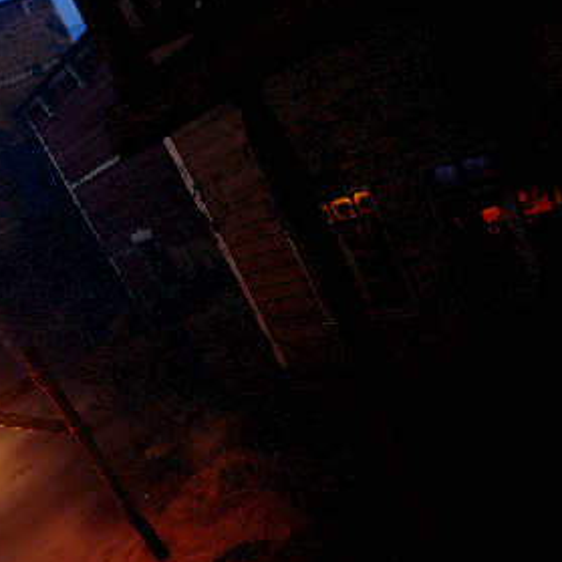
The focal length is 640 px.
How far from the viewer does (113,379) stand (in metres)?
14.6

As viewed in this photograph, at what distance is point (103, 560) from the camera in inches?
349

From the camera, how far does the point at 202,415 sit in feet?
40.0

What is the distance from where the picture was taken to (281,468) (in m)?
9.15

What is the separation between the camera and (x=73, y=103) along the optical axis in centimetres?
1472

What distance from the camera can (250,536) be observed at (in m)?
7.85

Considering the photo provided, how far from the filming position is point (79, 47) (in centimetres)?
1320

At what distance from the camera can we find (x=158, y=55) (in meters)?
7.94

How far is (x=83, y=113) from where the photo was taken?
14.7 meters

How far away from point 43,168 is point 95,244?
27.5ft

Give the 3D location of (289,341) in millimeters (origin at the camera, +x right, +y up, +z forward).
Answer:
(73, -900, 9029)

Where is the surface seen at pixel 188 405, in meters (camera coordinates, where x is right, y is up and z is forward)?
(-1.95, -2.62, 12.91)

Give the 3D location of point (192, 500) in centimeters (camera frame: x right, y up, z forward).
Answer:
(-138, -339, 939)
